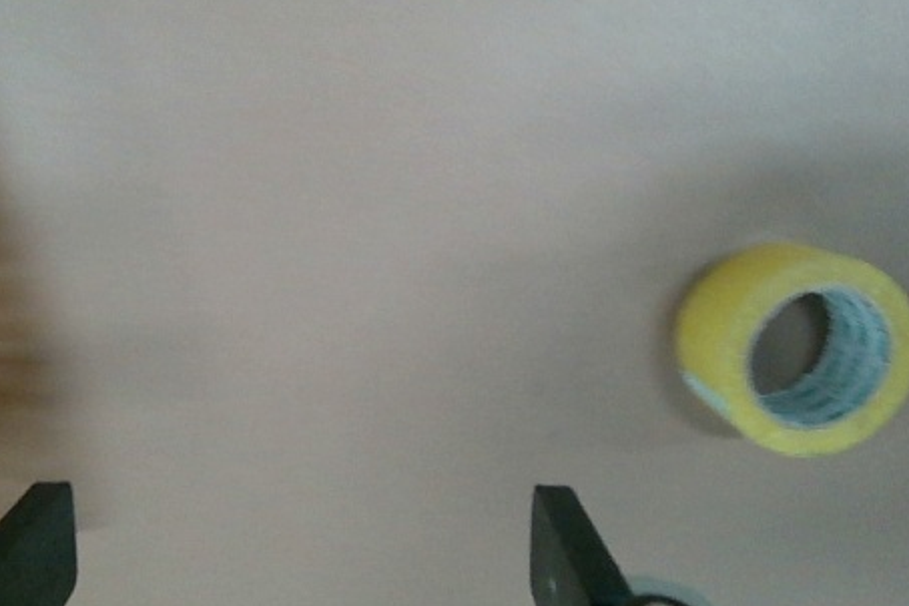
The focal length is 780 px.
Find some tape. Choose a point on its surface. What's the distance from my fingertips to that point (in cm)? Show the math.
Where the fingertips would meet: at (302, 531), depth ≈ 16.4 cm
Tape: at (855, 388), depth ≈ 41.4 cm
Ahead = object depth − fingertip depth = 41.4 − 16.4 = 25.0 cm
Right of the fingertips ≈ 28.1 cm
Down from the fingertips ≈ 1.9 cm
Distance = √(ahead² + right² + down²) = √(25.0² + 28.1² + 1.9²) = 37.7 cm
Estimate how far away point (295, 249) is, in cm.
43.8
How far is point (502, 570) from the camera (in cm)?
47.1
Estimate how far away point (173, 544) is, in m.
0.462
